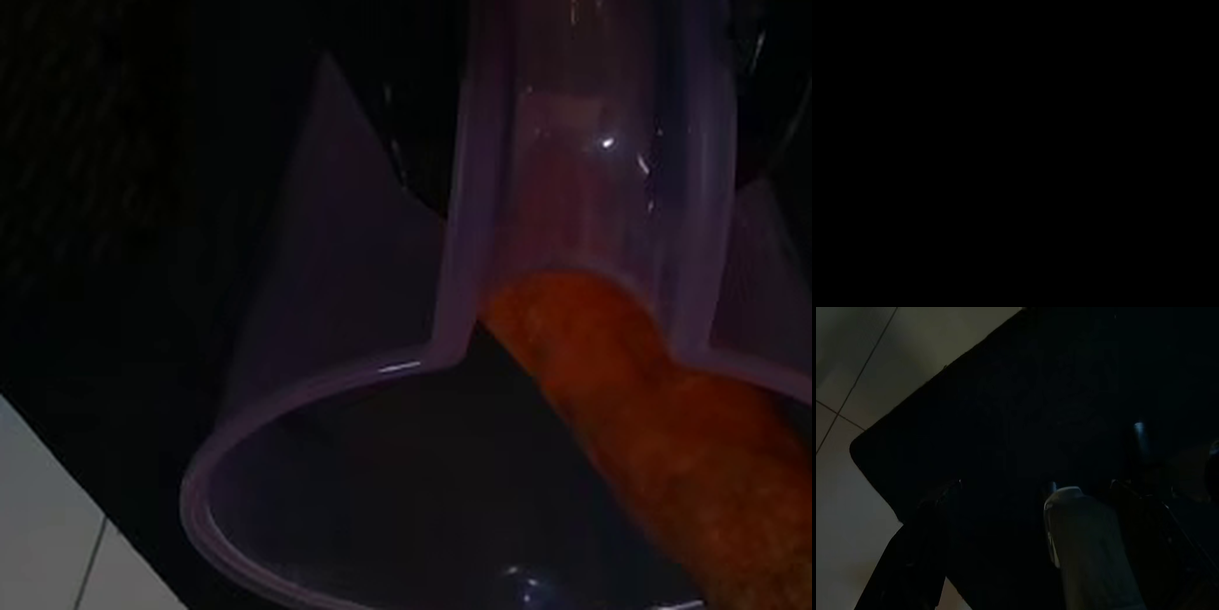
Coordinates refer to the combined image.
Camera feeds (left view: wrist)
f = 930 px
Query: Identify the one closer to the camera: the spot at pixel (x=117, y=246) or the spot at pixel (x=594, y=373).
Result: the spot at pixel (x=594, y=373)
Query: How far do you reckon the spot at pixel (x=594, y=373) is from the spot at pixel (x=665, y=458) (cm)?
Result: roughly 1.5 cm
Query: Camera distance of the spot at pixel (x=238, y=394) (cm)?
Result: roughly 10.9 cm
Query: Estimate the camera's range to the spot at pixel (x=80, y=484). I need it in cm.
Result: roughly 89.4 cm
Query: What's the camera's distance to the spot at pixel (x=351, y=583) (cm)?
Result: roughly 16.4 cm
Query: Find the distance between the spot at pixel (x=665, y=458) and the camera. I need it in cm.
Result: roughly 11.4 cm
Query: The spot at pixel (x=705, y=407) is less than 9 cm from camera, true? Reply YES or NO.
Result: NO
